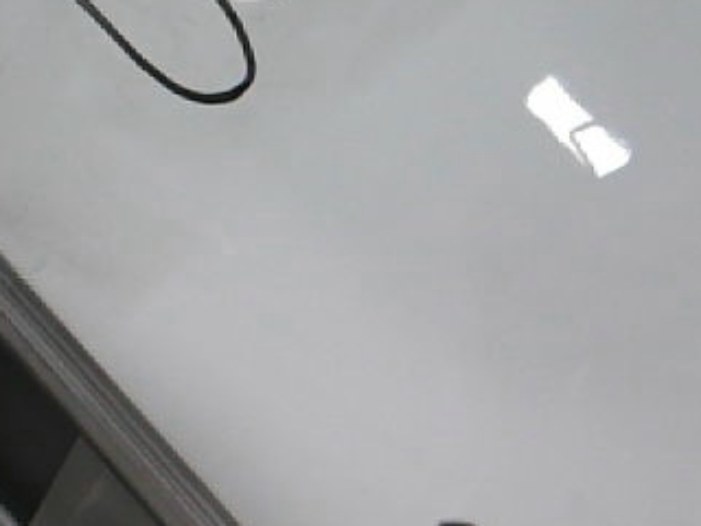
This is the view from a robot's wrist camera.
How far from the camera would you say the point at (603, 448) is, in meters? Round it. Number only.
0.29
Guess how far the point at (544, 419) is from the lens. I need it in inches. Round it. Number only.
12
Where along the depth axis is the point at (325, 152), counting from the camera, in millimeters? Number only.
301
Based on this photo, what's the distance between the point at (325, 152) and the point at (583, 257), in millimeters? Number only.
76
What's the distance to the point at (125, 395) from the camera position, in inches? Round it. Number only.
13
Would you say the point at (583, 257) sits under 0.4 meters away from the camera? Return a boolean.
True
